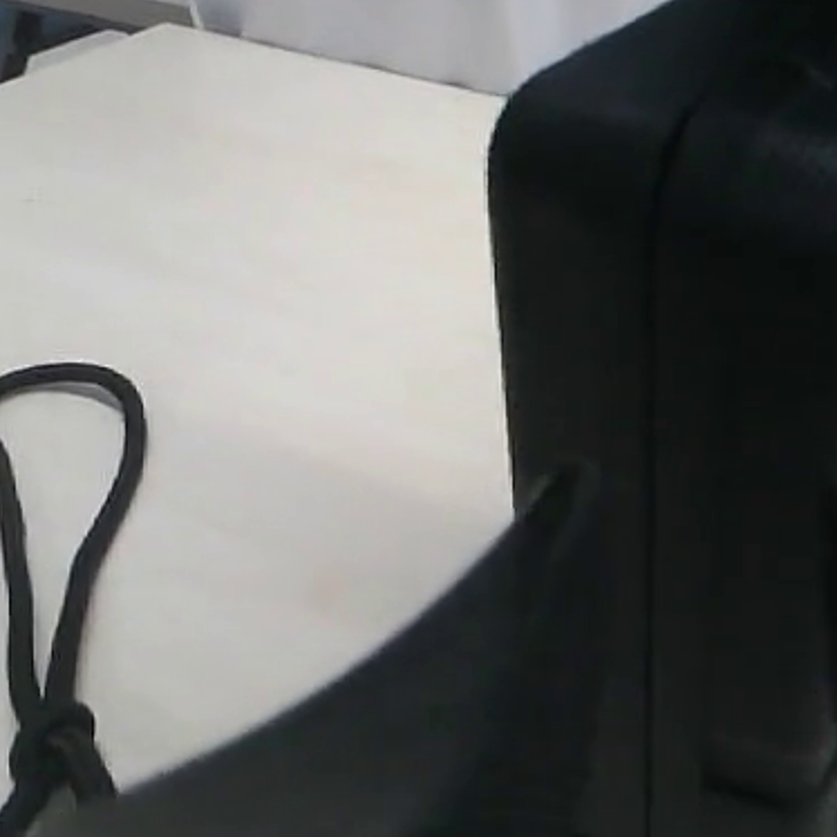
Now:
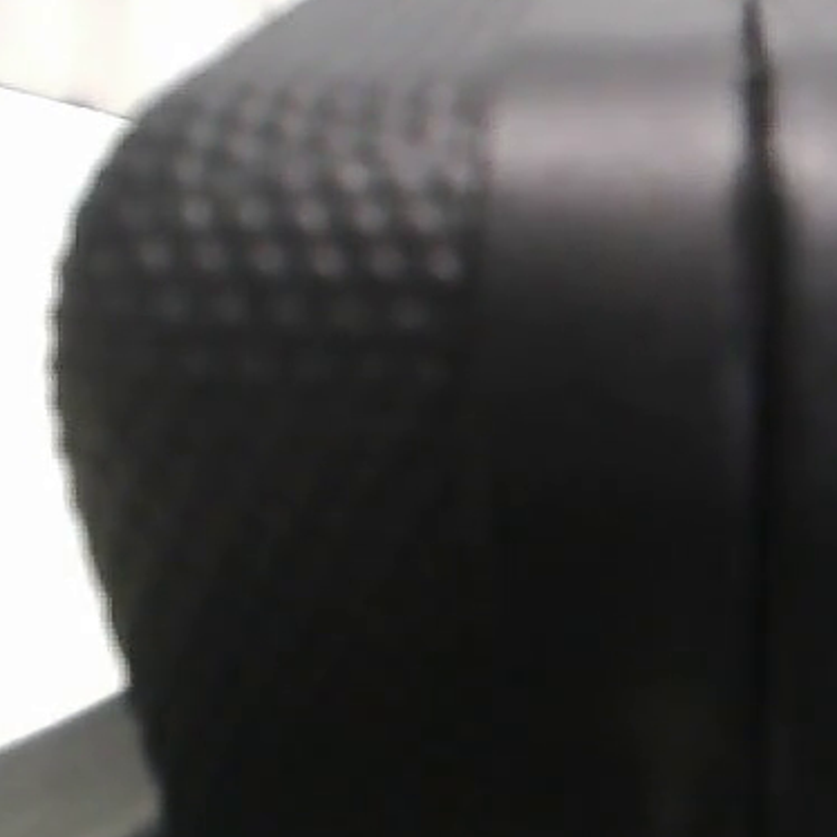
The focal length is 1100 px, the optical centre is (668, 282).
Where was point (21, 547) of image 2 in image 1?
[479, 397]
